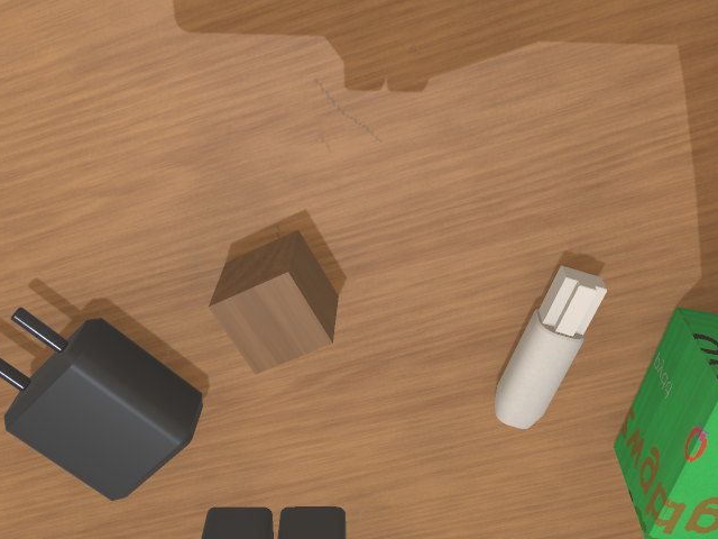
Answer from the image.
<question>please estimate depth for the block @ (276, 303)</question>
<answer>200 mm</answer>
<question>how about pixel (699, 439), is it farther than 300 mm from the camera
Answer yes or no.</question>
<answer>No</answer>
<question>What is the distance between the camera and the plug @ (548, 347)?</question>
<answer>214 mm</answer>
<question>What depth would a depth sensor at the camera report for pixel (263, 441)?</question>
<answer>252 mm</answer>
<question>i need the depth for pixel (34, 109)</question>
<answer>202 mm</answer>
<question>Pixel (396, 341) is how far from the camera?</question>
<answer>232 mm</answer>
<question>Pixel (549, 192) is how far from the camera?</question>
<answer>207 mm</answer>
<question>Between the block @ (276, 303) and pixel (263, 441), what's the distance?</question>
<answer>70 mm</answer>
